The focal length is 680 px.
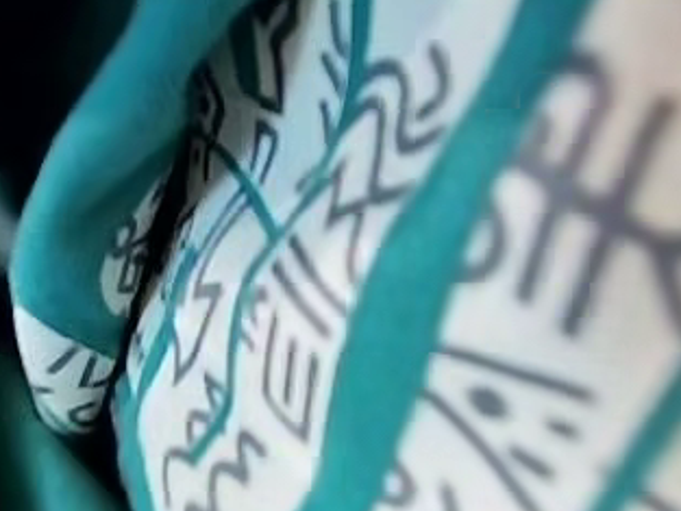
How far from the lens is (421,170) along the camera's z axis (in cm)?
5.1

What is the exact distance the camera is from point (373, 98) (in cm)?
5.4

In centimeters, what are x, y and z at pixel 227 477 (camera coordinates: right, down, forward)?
(-1.1, 2.2, 6.9)

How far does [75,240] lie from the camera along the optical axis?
0.07 meters

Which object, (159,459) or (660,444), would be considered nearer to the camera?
(660,444)

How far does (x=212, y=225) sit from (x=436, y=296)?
28mm

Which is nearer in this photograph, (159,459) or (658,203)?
(658,203)

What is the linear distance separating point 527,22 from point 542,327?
2.0 centimetres

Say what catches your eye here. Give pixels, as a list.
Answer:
- cloth [558, 309]

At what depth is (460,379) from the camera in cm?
5.1

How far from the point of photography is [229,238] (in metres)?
0.07

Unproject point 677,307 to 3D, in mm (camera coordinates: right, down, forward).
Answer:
(19, 3, 43)

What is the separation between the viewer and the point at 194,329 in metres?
0.07

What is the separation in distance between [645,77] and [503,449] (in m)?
0.03

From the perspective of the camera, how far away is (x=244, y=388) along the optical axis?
67mm

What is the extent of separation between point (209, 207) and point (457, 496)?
0.117 ft

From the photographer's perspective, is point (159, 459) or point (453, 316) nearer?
point (453, 316)

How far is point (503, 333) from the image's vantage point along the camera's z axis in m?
0.05
